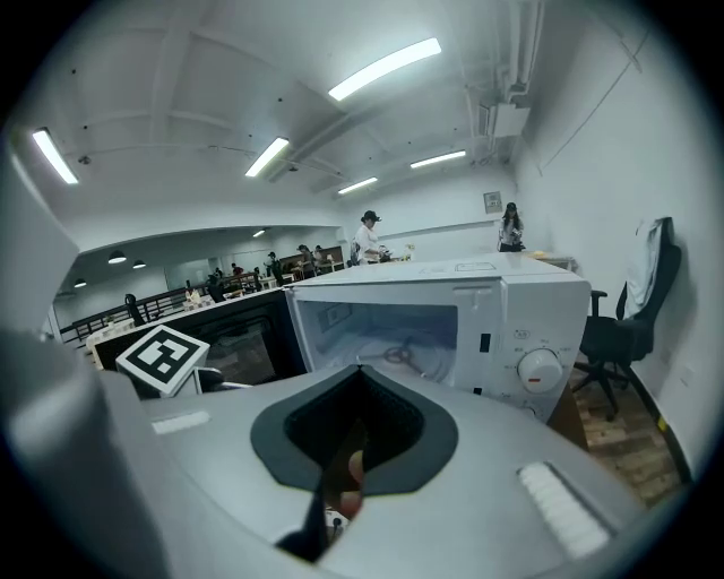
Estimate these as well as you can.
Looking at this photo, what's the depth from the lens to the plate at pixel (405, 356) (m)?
approximately 0.38 m
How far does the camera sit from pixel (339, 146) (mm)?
approximately 3338 mm
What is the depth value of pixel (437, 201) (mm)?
approximately 4295 mm
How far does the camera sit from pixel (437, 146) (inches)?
approximately 133 in
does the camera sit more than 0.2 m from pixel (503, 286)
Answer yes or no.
no
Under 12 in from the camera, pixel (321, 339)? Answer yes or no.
no
